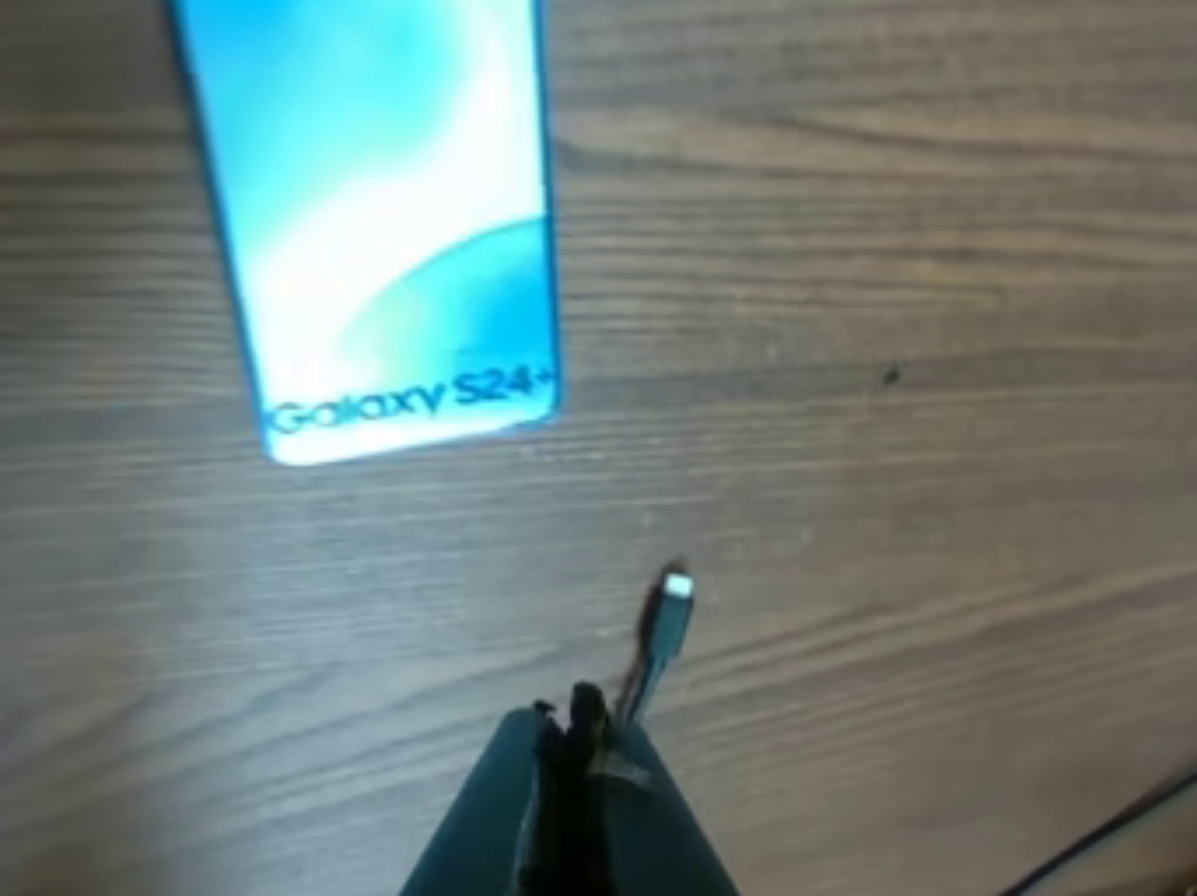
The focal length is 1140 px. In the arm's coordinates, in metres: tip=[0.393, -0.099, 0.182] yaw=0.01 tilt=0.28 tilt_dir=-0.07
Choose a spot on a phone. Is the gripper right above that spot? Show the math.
Phone: pixel (351, 89)
Spot straight below the gripper: (357, 157)
Gap right in the image ≈ 0.000 m
Gap up in the image ≈ 0.016 m
Image right, in the arm's axes = (cos(yaw), sin(yaw)) = (cos(0.01), sin(0.01)) = (1.000, 0.010)
Image up, in the arm's axes = (-sin(yaw), cos(yaw)) = (-0.010, 1.000)
Move = gap right · image right + gap up · image up = 0.000 · (1.000, 0.010) + 0.016 · (-0.010, 1.000) = (0.000, 0.016) m
New position = tip + move = (0.393, -0.099) + (0.000, 0.016) = (0.393, -0.083) m
Distance to move = √(0.000² + 0.016²) = 0.016 m
Lined up (within 0.02 m)? 0.016 < 0.02, so yes
